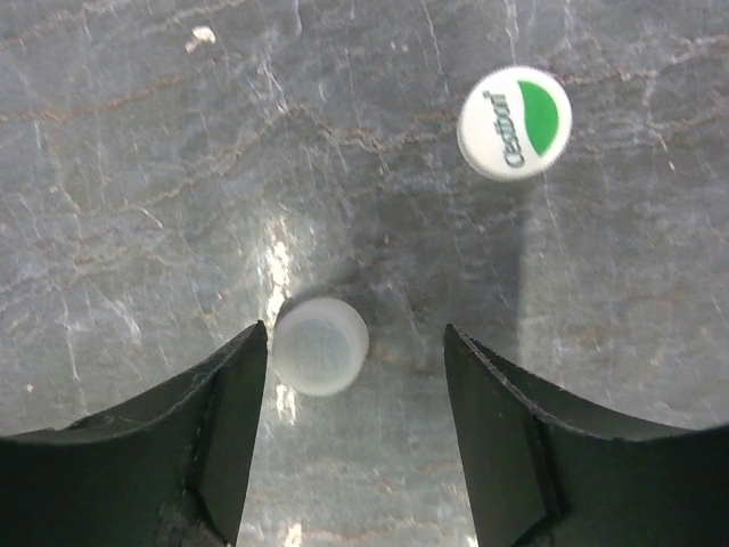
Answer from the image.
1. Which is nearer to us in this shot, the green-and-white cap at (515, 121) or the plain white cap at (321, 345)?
green-and-white cap
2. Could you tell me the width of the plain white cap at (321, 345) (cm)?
3.3
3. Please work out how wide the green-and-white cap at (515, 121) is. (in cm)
3.3
